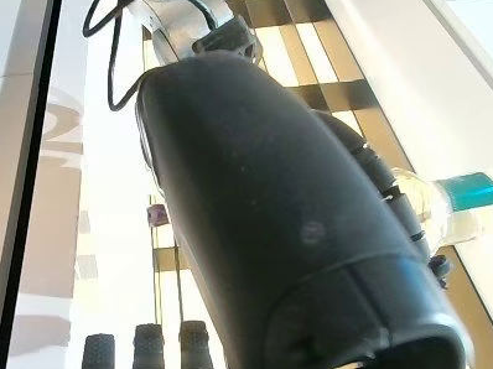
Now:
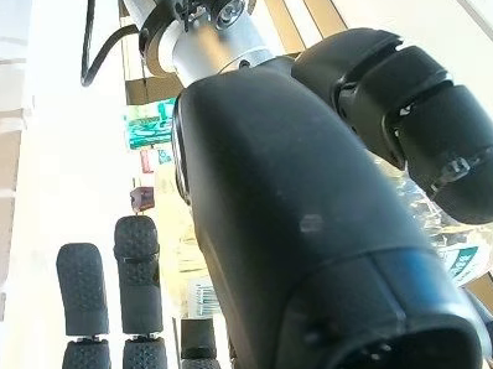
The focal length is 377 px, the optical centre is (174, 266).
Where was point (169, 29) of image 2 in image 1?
hidden
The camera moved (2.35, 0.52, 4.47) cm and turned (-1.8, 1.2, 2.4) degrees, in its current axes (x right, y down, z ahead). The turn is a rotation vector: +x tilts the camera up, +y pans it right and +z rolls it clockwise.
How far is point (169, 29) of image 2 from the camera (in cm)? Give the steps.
Same point in image 1: hidden, so can't triangulate
Depth: about 20.9 cm
